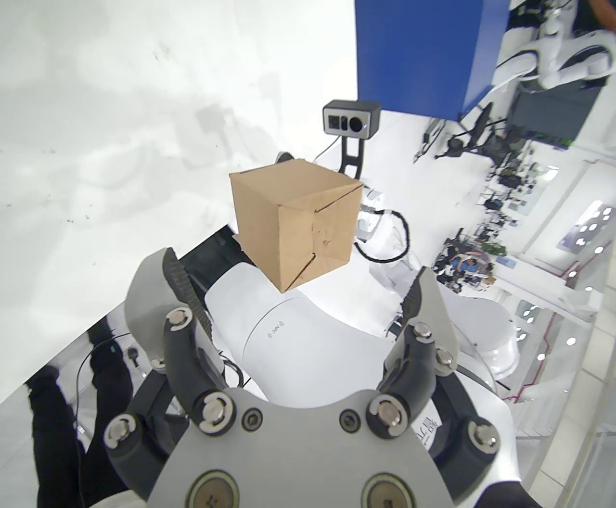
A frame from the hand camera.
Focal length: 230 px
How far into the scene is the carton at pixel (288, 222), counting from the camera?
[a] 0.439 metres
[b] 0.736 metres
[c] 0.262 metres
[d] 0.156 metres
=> d
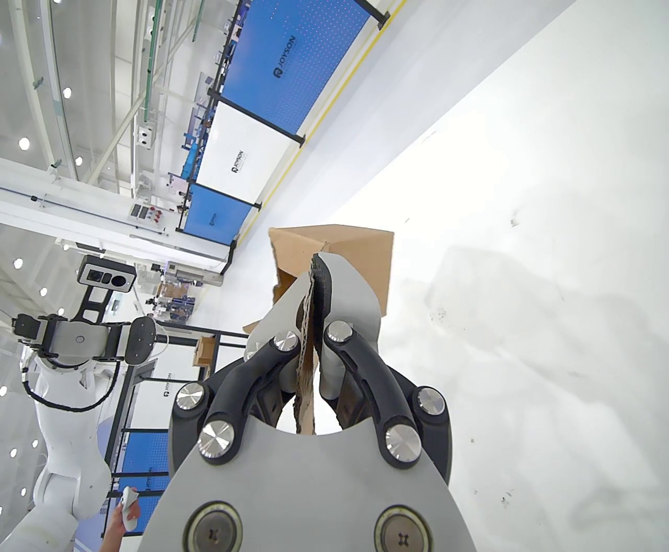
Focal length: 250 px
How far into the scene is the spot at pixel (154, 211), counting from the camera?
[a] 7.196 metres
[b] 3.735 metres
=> b
